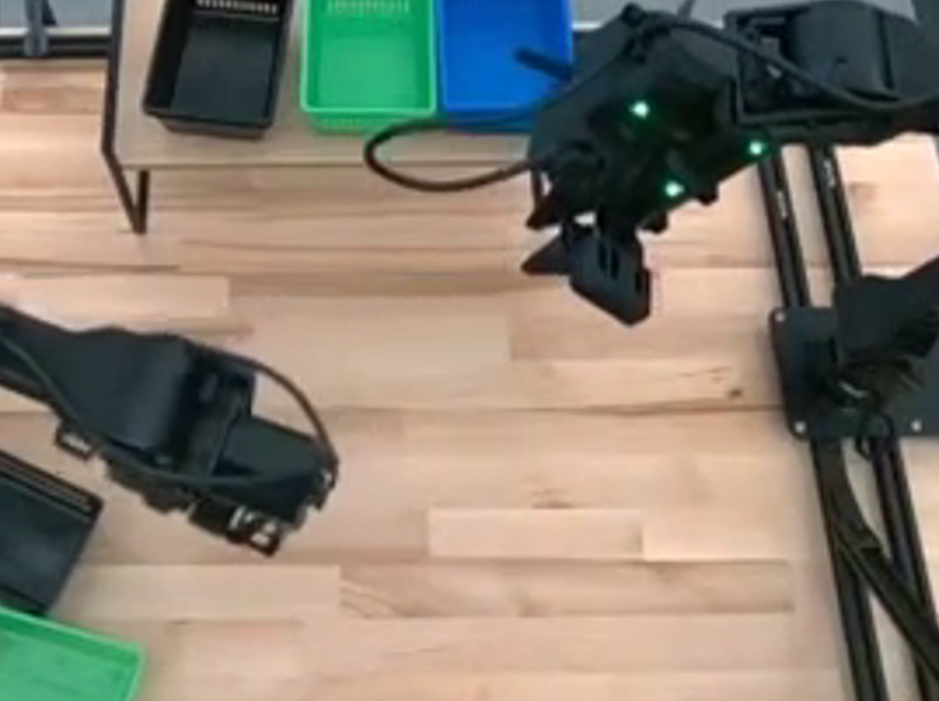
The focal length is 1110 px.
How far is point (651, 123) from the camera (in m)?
0.63
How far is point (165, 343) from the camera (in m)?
0.63
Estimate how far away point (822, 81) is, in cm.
58.7
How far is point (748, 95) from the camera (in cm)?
60.8
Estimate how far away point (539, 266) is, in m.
0.77
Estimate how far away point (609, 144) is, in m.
0.68
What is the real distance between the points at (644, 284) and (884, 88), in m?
0.18
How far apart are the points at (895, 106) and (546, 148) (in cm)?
19.1
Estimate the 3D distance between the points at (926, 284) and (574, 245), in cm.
34.9
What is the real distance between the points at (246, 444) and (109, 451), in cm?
8.7
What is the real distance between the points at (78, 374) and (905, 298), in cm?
64.4
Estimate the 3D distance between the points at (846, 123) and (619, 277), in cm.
15.5
